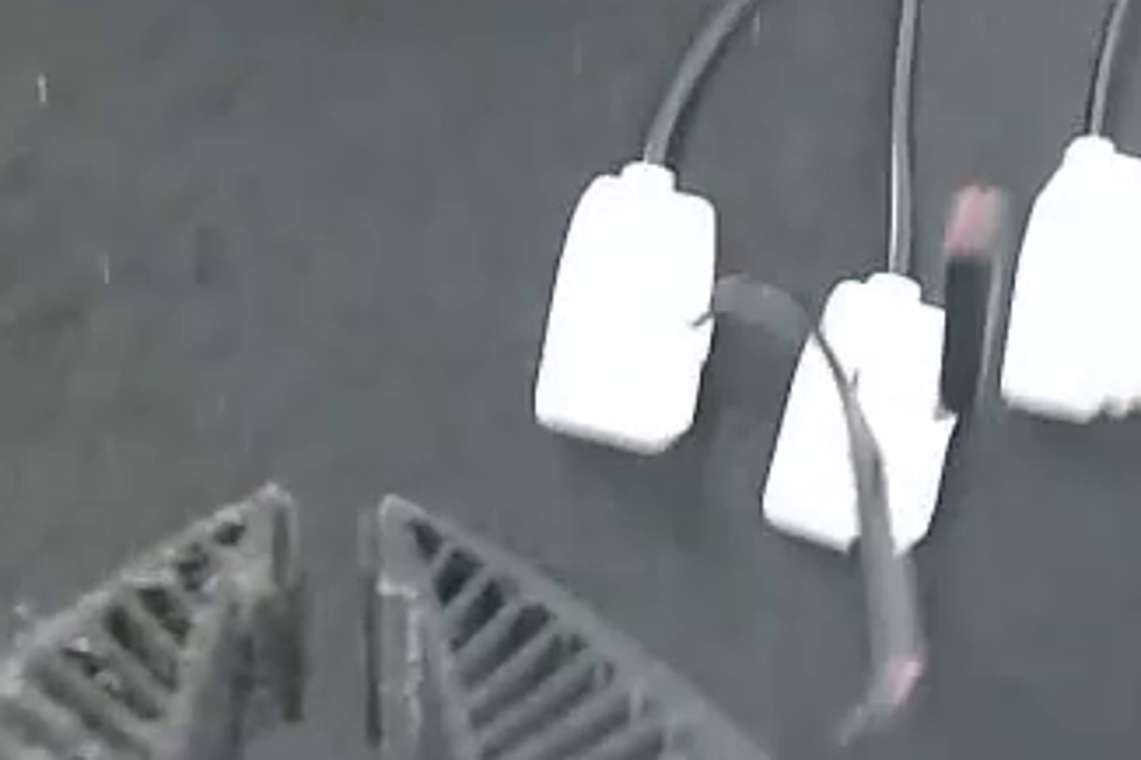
If a flashlight at the white rectangular plastic socket block at (631, 334) were aimed straight at the white two-prong plug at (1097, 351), which way across the photo would its beam point, left or right?
right

With col = int(2 * x / width), which index would the white two-prong plug get, column 0 or column 1?
column 1

